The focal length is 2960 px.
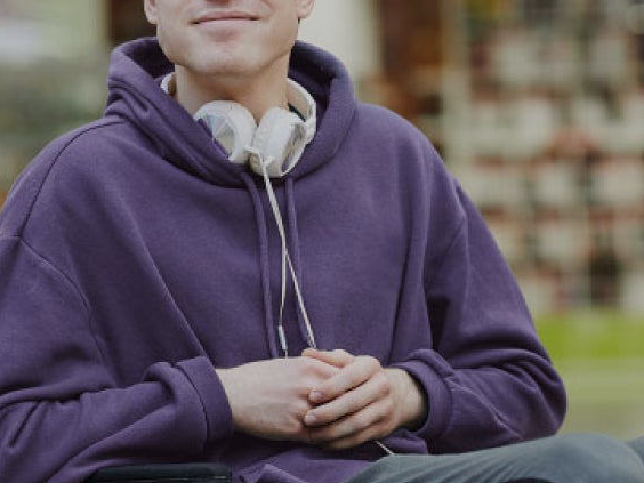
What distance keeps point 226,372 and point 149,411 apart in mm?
108

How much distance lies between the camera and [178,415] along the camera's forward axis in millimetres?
2785

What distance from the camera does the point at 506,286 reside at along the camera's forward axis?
3308 millimetres

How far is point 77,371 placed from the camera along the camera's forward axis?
283 centimetres

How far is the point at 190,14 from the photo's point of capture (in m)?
3.05

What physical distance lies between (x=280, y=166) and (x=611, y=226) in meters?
14.3

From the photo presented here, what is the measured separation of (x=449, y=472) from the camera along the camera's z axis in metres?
2.64

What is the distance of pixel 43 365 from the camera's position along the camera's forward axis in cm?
279

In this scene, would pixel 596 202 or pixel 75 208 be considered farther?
pixel 596 202

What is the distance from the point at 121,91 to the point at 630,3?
14.4m

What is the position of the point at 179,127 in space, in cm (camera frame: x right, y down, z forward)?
(-15, -12, 303)

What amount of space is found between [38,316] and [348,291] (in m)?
0.43

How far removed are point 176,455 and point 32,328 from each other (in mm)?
198

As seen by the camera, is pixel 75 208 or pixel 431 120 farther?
pixel 431 120

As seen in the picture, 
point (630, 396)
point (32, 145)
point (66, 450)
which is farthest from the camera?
point (630, 396)

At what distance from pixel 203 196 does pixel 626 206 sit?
14.4 metres

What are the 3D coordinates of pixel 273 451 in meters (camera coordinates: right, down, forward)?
(-0.05, 0.21, 2.99)

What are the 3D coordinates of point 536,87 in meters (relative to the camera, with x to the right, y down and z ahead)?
(1.25, -0.90, 17.32)

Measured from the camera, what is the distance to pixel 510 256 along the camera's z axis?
17349 mm

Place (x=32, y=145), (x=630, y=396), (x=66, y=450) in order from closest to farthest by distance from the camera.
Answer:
(x=66, y=450)
(x=32, y=145)
(x=630, y=396)

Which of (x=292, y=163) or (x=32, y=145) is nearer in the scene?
(x=292, y=163)

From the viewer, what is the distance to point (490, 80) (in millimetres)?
17462

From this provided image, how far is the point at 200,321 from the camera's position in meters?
2.98
